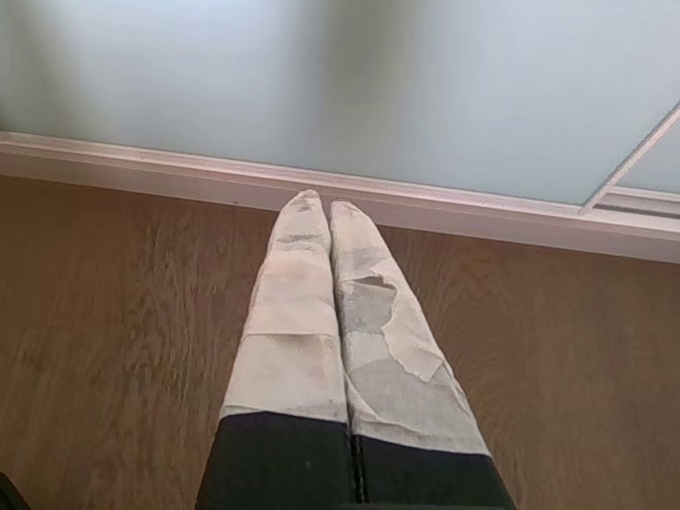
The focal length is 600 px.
**Please tell me the depth of the spot at pixel (362, 190) as seen from the camera.
1) 19.4 centimeters 2) 40.3 centimeters 3) 83.7 centimeters 4) 9.4 centimeters**
3) 83.7 centimeters

**Give me the depth of the spot at pixel (187, 71).
1) 66.0 centimeters 2) 25.2 centimeters 3) 15.6 centimeters 4) 40.8 centimeters**
1) 66.0 centimeters

**What's nearer the camera in this picture, the spot at pixel (575, 362) or the spot at pixel (336, 29)?
1) the spot at pixel (336, 29) 2) the spot at pixel (575, 362)**
1) the spot at pixel (336, 29)

**Camera-to-spot at pixel (429, 271) range?
1) 44.7 centimeters 2) 89.4 centimeters 3) 22.3 centimeters 4) 179.1 centimeters**
2) 89.4 centimeters

**Give me the direct distance from the spot at pixel (187, 71) to the spot at pixel (491, 420).
1) 58.3 centimeters 2) 34.0 centimeters**
1) 58.3 centimeters

**Find the distance between the spot at pixel (271, 109) and the camera.
1) 37.4 centimeters 2) 135.5 centimeters 3) 71.2 centimeters**
3) 71.2 centimeters

